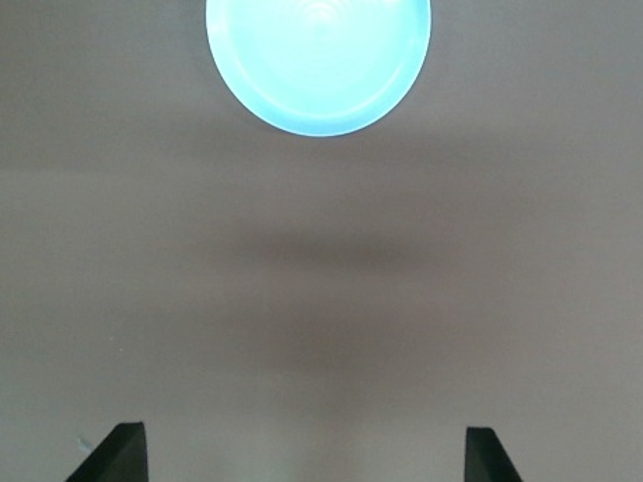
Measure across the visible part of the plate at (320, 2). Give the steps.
Real size ≈ 18.8 cm
Edges: (206, 20), (430, 20)
Apparent size = 430 - 206 = 224 px
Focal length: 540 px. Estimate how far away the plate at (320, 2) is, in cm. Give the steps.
Distance from the camera = focal length · real size / apparent size = 540 · 18.8 / 224 = 45.3 cm
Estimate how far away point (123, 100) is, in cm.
48.1
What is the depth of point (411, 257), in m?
0.541
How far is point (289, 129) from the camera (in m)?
0.485
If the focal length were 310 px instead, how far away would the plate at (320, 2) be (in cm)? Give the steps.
Distance from the camera = focal length · real size / apparent size = 310 · 18.8 / 224 = 26.0 cm
